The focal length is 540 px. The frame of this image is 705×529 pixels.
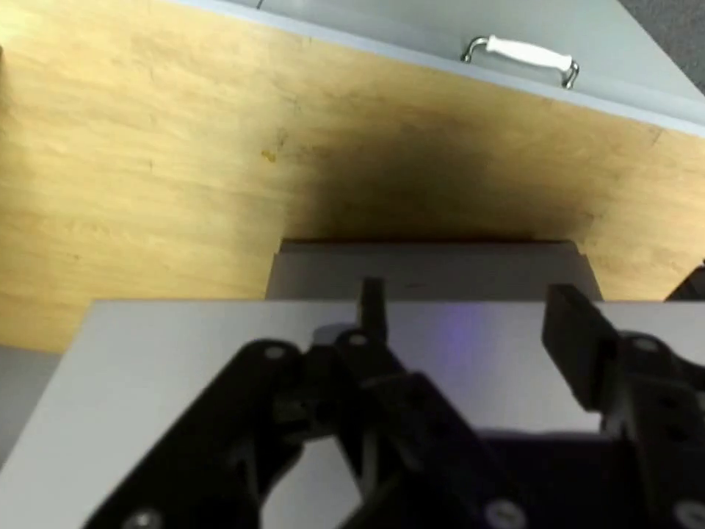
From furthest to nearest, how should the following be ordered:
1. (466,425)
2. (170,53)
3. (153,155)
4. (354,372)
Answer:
(153,155) → (170,53) → (354,372) → (466,425)

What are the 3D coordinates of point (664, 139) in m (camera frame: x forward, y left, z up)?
(0.548, -0.318, 0.128)

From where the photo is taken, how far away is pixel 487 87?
0.510 m

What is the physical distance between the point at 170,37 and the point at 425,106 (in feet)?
0.805

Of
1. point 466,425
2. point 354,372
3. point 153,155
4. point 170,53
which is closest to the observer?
point 466,425

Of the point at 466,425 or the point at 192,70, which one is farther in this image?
the point at 192,70

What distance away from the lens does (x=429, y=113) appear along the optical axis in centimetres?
53.4

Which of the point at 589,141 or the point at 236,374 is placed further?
the point at 589,141

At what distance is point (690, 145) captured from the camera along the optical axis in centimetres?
55.2

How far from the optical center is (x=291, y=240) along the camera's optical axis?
2.230 feet

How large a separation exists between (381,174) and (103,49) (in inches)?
11.65

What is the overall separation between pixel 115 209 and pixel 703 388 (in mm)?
654

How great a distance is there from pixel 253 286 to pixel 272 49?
0.347 meters

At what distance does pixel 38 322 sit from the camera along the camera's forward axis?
82.8cm

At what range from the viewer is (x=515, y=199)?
61.7 cm

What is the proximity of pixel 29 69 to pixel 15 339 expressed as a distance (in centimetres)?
51.7

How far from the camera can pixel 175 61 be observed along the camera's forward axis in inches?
20.04

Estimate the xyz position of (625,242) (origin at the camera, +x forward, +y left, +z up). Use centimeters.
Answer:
(67.1, -34.1, 2.7)

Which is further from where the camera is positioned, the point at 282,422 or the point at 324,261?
the point at 324,261

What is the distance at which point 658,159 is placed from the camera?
56.9 centimetres

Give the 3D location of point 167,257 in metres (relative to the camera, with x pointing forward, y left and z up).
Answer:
(0.712, 0.244, 0.009)

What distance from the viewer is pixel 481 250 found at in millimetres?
650

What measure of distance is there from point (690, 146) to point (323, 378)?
57.8cm
